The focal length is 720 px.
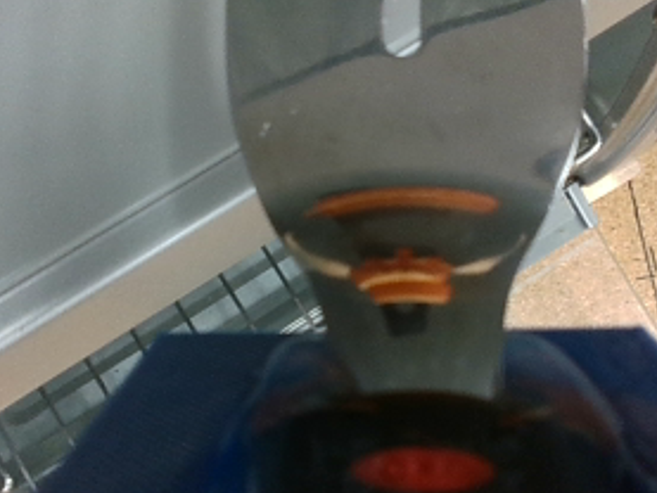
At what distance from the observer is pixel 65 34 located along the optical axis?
152mm

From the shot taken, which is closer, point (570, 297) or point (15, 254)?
point (15, 254)

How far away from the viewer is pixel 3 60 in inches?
5.97

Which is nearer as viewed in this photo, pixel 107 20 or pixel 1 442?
pixel 107 20

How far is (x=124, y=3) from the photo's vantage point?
0.153m

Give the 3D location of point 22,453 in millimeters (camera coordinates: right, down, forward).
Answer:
(-110, 75, 264)

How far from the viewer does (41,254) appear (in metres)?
0.147

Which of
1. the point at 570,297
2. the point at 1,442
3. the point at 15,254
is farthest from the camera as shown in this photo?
the point at 570,297

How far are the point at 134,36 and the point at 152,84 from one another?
0.43 inches

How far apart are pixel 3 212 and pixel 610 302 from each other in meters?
0.329

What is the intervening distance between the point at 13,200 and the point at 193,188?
0.036 meters

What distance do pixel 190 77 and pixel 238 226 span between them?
0.032m

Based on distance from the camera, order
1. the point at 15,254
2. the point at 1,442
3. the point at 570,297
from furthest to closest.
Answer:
the point at 570,297 > the point at 1,442 > the point at 15,254

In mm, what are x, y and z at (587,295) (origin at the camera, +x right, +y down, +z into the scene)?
(140, 26, 391)

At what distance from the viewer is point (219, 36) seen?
15.3 cm

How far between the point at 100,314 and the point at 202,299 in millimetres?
149

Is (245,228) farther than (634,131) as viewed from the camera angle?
No

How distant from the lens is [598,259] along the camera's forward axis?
39.4 centimetres

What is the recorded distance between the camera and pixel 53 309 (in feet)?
0.483

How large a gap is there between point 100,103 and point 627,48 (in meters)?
0.162

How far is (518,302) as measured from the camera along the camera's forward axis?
39.1 centimetres

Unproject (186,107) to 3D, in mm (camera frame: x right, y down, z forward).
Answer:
(-29, -29, 150)

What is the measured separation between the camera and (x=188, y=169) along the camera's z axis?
0.489 feet
